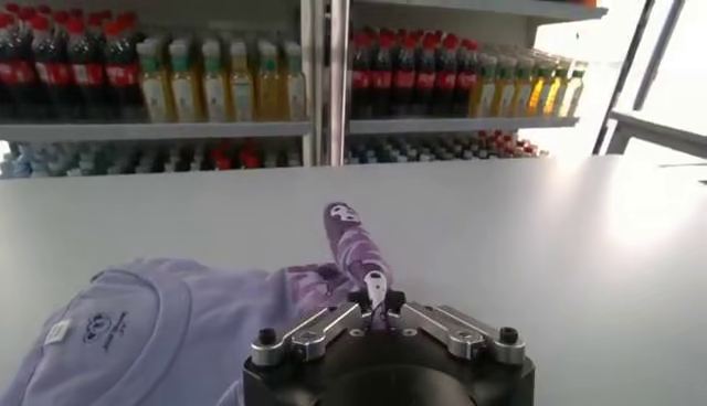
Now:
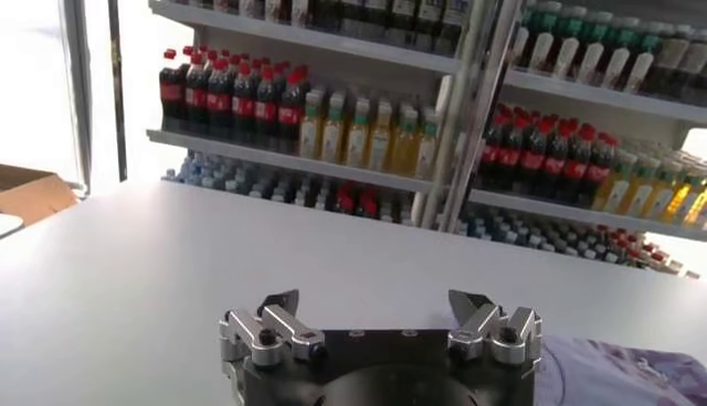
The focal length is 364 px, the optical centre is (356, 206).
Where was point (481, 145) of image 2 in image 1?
[348, 71]
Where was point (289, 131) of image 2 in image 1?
[129, 95]
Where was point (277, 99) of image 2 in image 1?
[100, 57]
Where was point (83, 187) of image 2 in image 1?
out of view
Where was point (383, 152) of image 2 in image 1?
[249, 99]
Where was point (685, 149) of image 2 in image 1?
[537, 47]
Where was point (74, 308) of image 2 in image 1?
out of view
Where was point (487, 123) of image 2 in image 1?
[349, 46]
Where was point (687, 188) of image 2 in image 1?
[541, 81]
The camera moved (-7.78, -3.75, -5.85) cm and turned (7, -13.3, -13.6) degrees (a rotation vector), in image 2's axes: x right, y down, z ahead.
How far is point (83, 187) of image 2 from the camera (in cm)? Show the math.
Same point in image 1: out of view, so can't triangulate
Estimated depth ≈ 193.2 cm
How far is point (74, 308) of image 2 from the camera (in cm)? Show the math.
Same point in image 1: out of view, so can't triangulate
Estimated depth ≈ 31.9 cm
